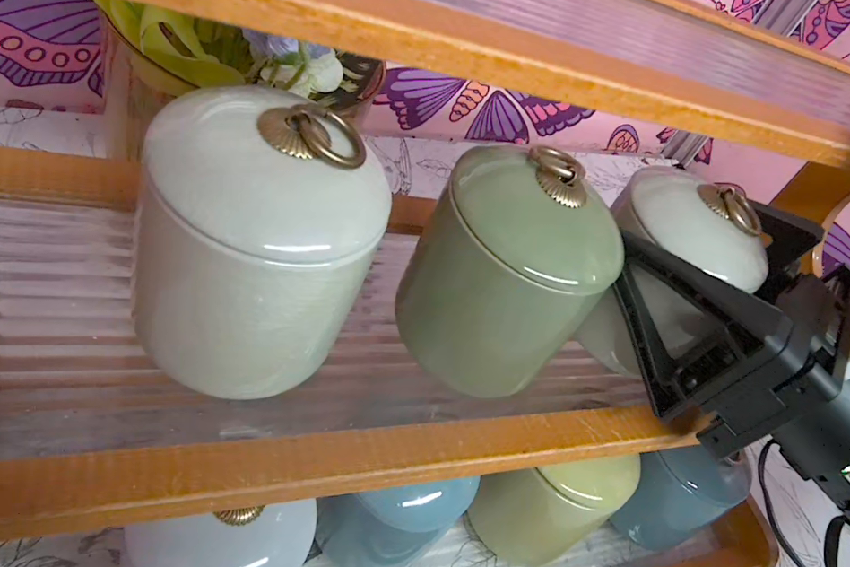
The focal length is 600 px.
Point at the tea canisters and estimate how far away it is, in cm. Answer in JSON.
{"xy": [260, 264], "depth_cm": 16.3}
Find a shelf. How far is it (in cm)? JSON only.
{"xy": [290, 0], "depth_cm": 12.5}
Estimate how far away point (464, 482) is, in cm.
29.9
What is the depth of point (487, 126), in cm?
75.4
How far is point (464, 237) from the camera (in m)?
0.215
